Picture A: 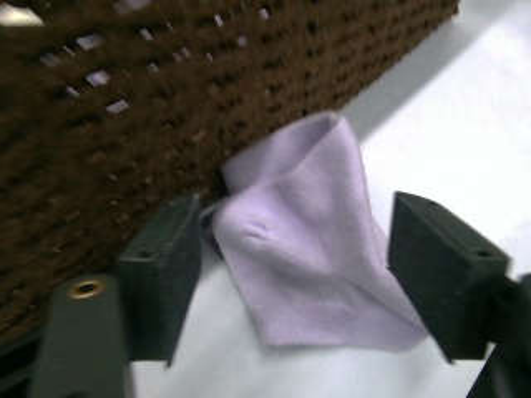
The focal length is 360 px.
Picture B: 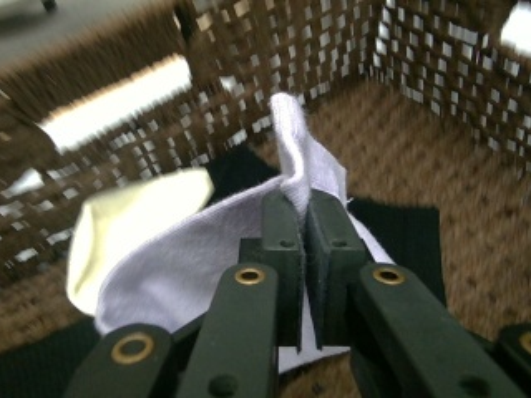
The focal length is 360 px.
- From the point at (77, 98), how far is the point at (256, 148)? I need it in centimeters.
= 12.0
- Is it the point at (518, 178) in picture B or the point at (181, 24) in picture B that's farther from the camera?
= point at (518, 178) in picture B
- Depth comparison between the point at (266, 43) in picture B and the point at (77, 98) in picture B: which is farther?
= point at (266, 43) in picture B
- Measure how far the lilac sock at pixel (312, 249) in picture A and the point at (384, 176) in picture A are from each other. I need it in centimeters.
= 6.5
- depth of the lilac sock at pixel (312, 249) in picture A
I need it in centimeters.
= 15.4
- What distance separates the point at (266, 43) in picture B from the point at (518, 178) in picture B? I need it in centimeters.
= 17.6
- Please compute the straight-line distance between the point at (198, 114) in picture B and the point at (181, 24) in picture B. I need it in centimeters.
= 5.1
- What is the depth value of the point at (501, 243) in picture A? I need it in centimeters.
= 17.1
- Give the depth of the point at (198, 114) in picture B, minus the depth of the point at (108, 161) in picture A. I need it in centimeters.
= 9.5
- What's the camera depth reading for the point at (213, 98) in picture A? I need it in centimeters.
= 13.1
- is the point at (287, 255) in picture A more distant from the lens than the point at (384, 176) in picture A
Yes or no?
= no
